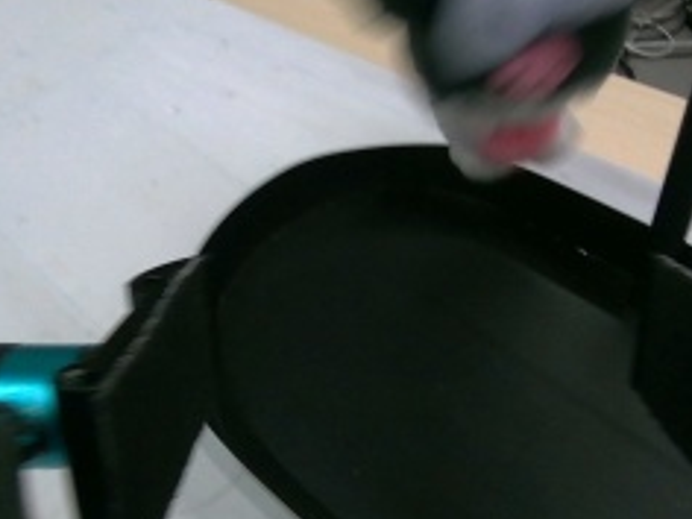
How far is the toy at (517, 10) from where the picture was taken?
15.7 centimeters
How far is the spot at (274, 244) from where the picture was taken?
29.1 centimeters
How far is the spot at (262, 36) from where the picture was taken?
40.6 centimeters
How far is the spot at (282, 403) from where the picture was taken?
24.2 centimeters
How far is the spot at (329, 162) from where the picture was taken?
27.9 centimeters
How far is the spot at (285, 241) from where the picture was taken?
29.1 centimeters
